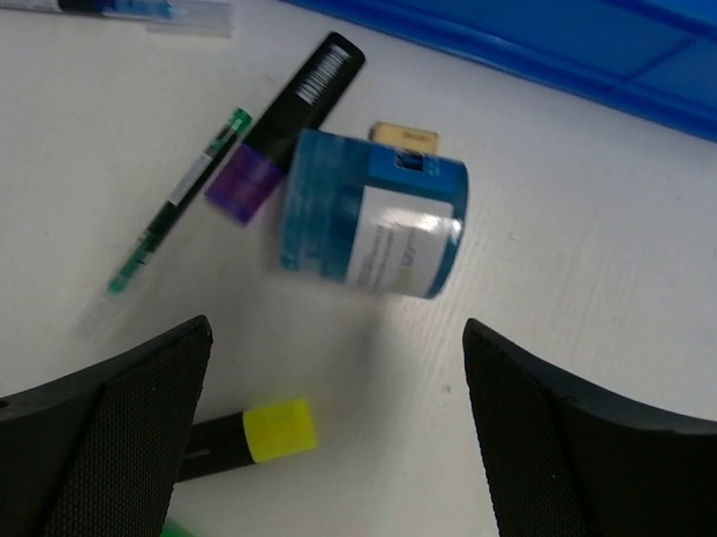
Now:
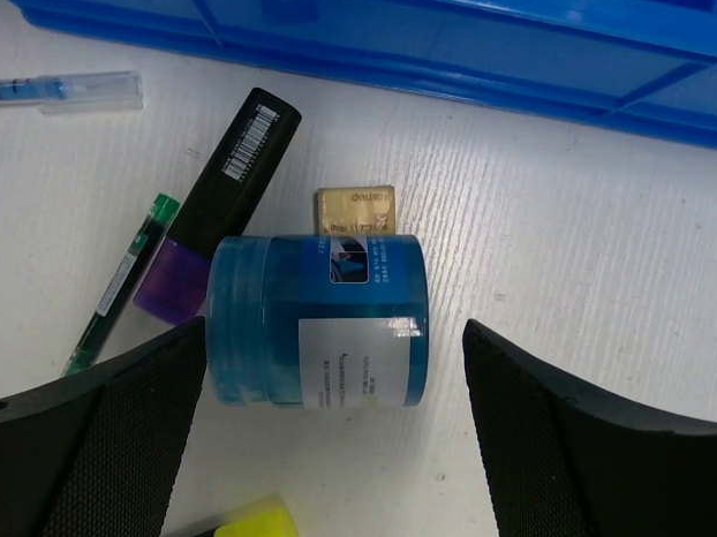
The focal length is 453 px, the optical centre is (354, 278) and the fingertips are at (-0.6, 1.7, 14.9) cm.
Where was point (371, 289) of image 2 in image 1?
[426, 178]
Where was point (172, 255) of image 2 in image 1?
[245, 159]
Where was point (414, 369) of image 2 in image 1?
[445, 263]
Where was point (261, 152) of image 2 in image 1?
[331, 83]
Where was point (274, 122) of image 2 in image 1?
[344, 60]
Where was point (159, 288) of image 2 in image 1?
[228, 187]
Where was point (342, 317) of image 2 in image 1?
[401, 192]
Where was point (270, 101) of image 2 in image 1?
[342, 44]
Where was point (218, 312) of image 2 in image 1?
[299, 181]
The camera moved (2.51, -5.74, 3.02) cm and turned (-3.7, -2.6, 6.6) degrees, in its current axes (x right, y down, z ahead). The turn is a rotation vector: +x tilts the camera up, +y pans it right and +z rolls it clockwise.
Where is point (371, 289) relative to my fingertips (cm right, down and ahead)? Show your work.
Match in image 1: (426, 178)
Lens distortion: small
Without the rotation = (426, 178) rotated by (3.7, 2.6, -6.6) degrees = (435, 137)
Parallax in y = 137 - 289 = -152 px
Pixels from centre = 137 - 278 = -141 px
Depth = (focal length · move down - pixels from centre · move ahead) / parallax = (453 · (-5.74) - (-141) · 3.02) / (-152) = (-2600.22 - (-425.82)) / (-152) = -2174.4 / (-152) = 14.3 cm
Right of the camera = (x - centre x) · depth / focal length = (371 - 354) · 14.3 / 453 = 0.5 cm
Down from the camera = (y - centre y) · depth / focal length = (289 - 278) · 14.3 / 453 = 0.3 cm
Offset = (right, down, depth) - fingertips = (0.5, 0.3, 14.3) - (-0.6, 1.7, 14.9) = (1.1, -1.4, -0.6) cm
Between the fingers? maybe
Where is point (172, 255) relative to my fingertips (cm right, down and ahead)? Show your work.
Match in image 1: (245, 159)
Lens distortion: small
Without the rotation = (245, 159) rotated by (3.7, 2.6, -6.6) degrees = (250, 141)
Parallax in y = 141 - 255 = -114 px
Pixels from centre = 141 - 278 = -137 px
Depth = (focal length · move down - pixels from centre · move ahead) / parallax = (453 · (-5.74) - (-137) · 3.02) / (-114) = (-2600.22 - (-413.74)) / (-114) = -2186.48 / (-114) = 19.2 cm
Right of the camera = (x - centre x) · depth / focal length = (172 - 354) · 19.2 / 453 = -7.7 cm
Down from the camera = (y - centre y) · depth / focal length = (255 - 278) · 19.2 / 453 = -1.0 cm
Offset = (right, down, depth) - fingertips = (-7.7, -1.0, 19.2) - (-0.6, 1.7, 14.9) = (-7.1, -2.7, 4.3) cm
Between the fingers? no
